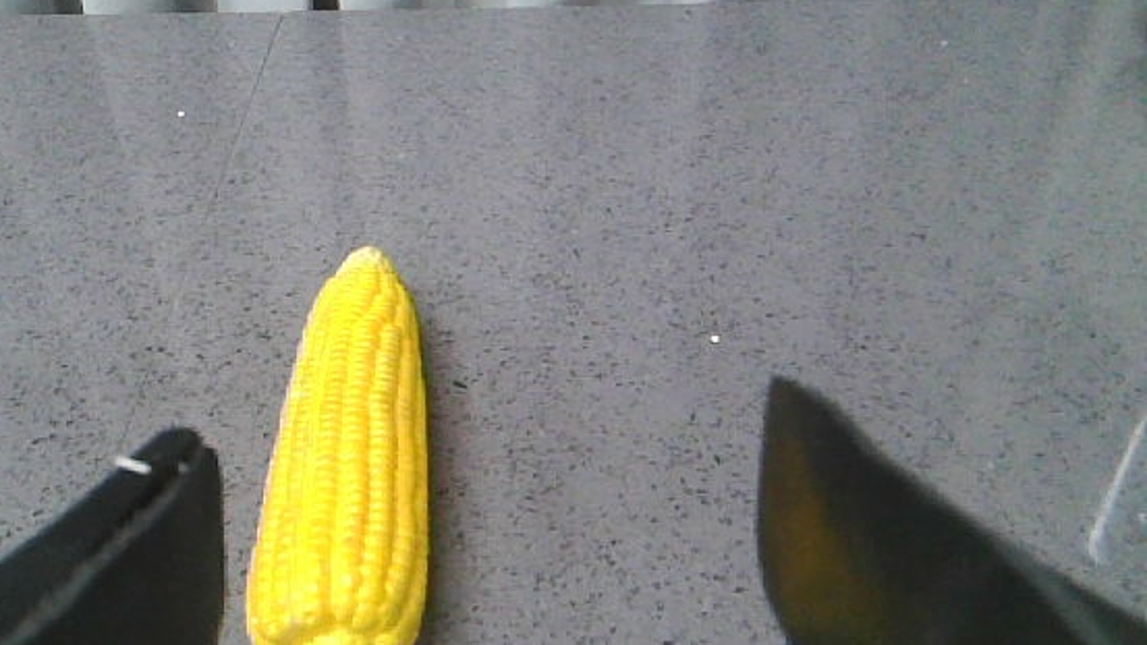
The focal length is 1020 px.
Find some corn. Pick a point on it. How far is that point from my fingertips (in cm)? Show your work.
Where the fingertips would meet: at (502, 494), depth ~ 11.7 cm
Corn: at (345, 467), depth ~ 30.4 cm
Forward = object depth - fingertip depth = 30.4 - 11.7 = 18.7 cm
Right of the fingertips ~ -4.2 cm
Down from the fingertips ~ 4.3 cm
Straight-line distance = sqrt(forward**2 + right**2 + down**2) = sqrt(18.7**2 + (-4.2)**2 + 4.3**2) = 19.6 cm
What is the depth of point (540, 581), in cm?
32.3
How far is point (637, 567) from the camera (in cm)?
32.7
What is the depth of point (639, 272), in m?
0.451
